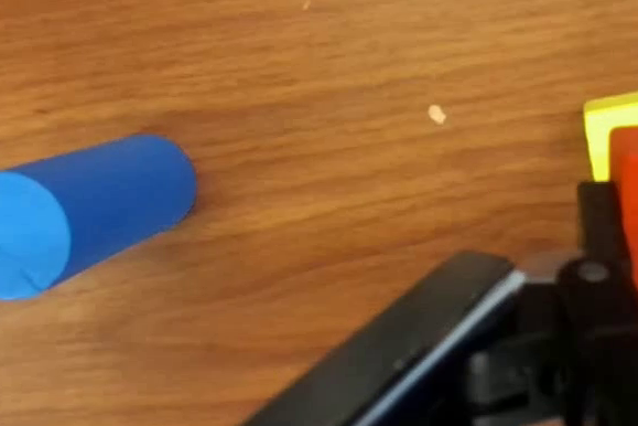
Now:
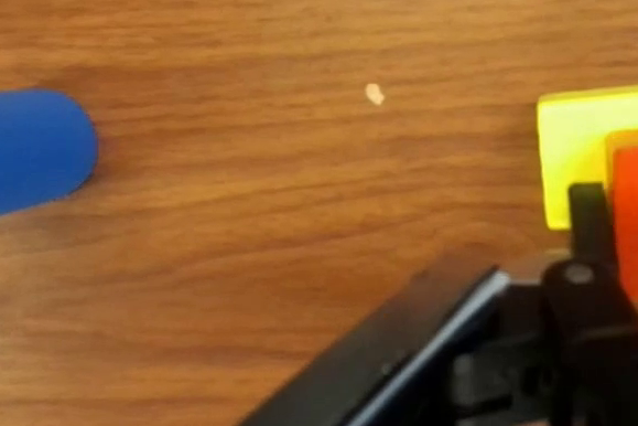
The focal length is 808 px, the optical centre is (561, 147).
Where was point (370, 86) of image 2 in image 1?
[432, 107]
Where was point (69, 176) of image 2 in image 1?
[177, 209]
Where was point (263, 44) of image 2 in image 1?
[335, 78]
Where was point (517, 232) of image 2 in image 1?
[574, 227]
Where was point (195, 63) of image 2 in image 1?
[276, 100]
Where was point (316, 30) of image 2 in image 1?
[380, 62]
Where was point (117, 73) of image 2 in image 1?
[208, 115]
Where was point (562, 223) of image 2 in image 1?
hidden
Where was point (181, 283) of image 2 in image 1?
[279, 295]
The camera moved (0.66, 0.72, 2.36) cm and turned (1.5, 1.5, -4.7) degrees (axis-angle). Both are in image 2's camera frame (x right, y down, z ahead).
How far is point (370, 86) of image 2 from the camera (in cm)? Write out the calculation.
Same point in image 1: (432, 107)
Lens distortion: small
Corrected for the turn = (432, 107) rotated by (-1.5, -1.5, 4.7) degrees = (413, 117)
Disparity in x = 413 - 370 = 43 px
Pixels from centre = 413 - 561 = -148 px
Depth = (focal length * move right - pixels from centre * move ahead) / disparity = (808 * 0.66 - (-148) * 2.36) / 43 = (533.28 - (-349.28)) / 43 = 882.56 / 43 = 20.5 cm
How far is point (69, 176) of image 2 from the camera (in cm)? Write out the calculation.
Same point in image 1: (177, 209)
Lens distortion: small
Corrected for the turn = (177, 209) rotated by (-1.5, -1.5, 4.7) degrees = (145, 198)
Disparity in x = 145 - 69 = 76 px
Pixels from centre = 145 - 561 = -416 px
Depth = (focal length * move right - pixels from centre * move ahead) / disparity = (808 * 0.66 - (-416) * 2.36) / 76 = (533.28 - (-981.76)) / 76 = 1515.04 / 76 = 19.9 cm
